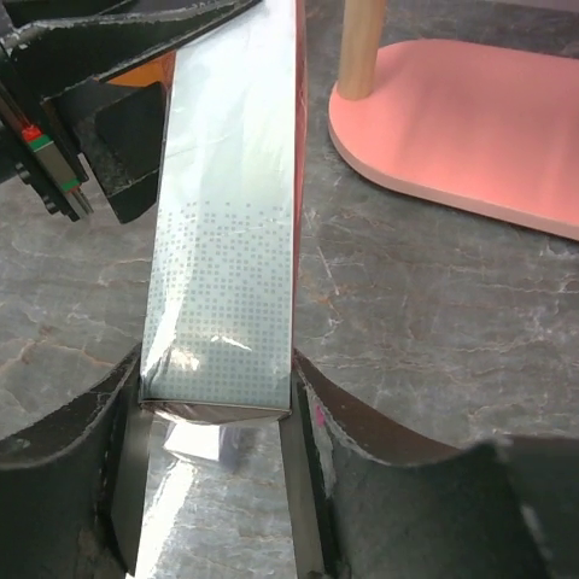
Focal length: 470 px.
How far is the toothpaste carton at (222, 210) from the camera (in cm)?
12.5
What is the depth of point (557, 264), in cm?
35.2
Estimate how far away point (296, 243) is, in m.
0.127
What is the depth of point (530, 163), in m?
0.363
